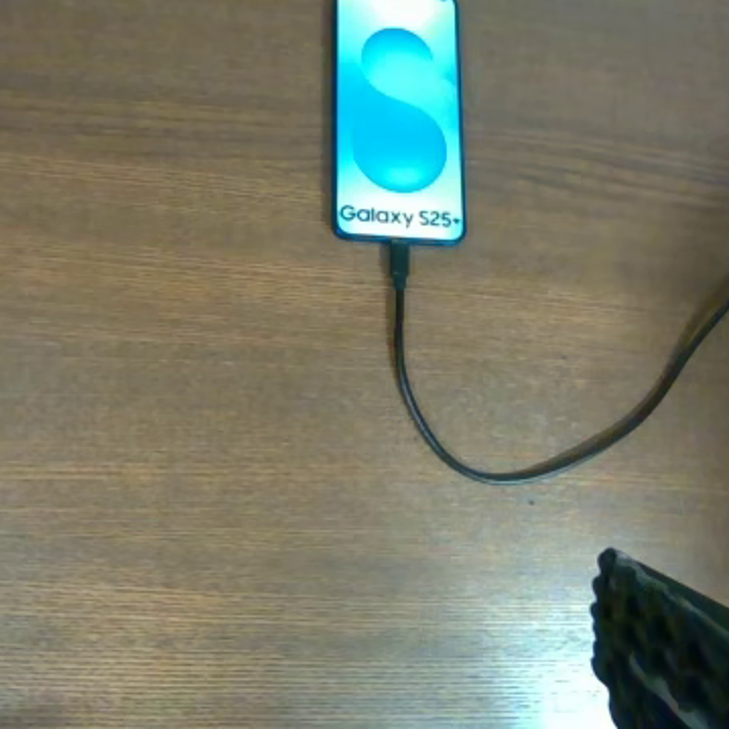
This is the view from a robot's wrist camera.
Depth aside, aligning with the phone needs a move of 6.2 cm right and 2.9 cm up.
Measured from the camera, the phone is 37.3 cm away.
